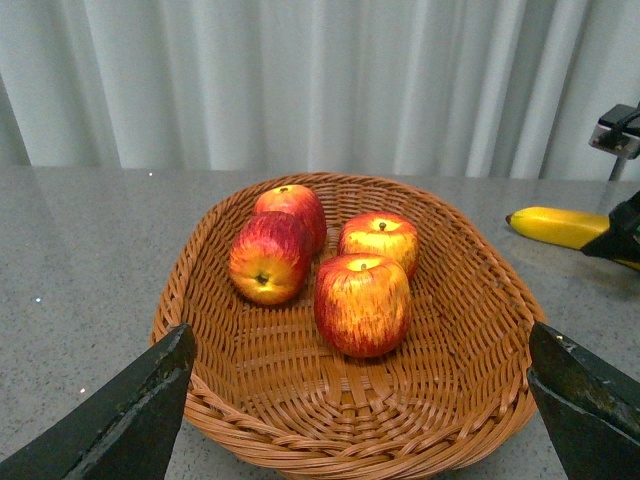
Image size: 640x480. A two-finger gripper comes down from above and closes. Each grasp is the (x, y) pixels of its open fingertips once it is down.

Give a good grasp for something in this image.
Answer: [[299, 299], [427, 310]]

